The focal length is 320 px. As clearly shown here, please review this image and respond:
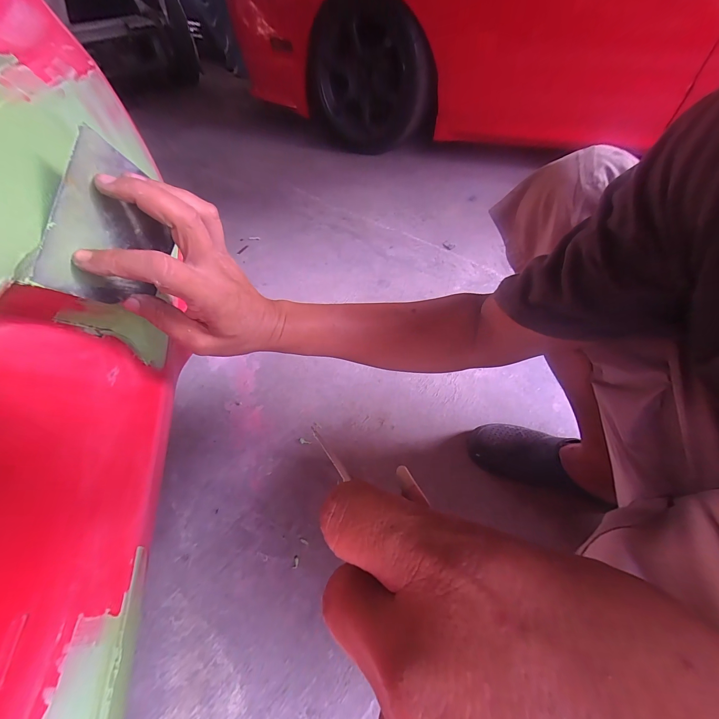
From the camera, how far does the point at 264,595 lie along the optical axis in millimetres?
530

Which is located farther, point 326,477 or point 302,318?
point 326,477

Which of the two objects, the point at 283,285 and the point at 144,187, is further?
the point at 283,285

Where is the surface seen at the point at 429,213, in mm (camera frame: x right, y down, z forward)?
(293, -615, 1363)

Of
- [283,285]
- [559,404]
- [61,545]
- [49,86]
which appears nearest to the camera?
[61,545]

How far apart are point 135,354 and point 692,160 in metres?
0.454

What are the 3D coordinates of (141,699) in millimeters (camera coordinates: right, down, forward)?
(-310, 485, 463)

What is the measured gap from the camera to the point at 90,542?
0.219 metres

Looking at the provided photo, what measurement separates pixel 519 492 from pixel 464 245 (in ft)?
2.853

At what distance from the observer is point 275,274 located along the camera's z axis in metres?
1.161

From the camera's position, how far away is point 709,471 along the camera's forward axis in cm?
27.8

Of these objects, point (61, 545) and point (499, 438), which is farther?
point (499, 438)

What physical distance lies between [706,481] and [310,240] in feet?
4.268

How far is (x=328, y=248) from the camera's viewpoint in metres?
1.281

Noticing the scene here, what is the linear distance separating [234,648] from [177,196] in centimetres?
61.1

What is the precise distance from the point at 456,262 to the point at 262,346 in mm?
960

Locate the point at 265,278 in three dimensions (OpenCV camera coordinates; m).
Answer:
(-0.331, -0.285, 1.146)

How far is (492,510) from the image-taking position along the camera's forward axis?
59.4 centimetres

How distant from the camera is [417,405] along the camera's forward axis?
2.428 ft

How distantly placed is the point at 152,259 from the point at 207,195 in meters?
1.761

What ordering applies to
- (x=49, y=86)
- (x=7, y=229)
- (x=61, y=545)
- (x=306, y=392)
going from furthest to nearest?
1. (x=306, y=392)
2. (x=49, y=86)
3. (x=61, y=545)
4. (x=7, y=229)

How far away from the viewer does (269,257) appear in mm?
1243

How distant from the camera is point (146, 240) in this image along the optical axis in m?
0.267
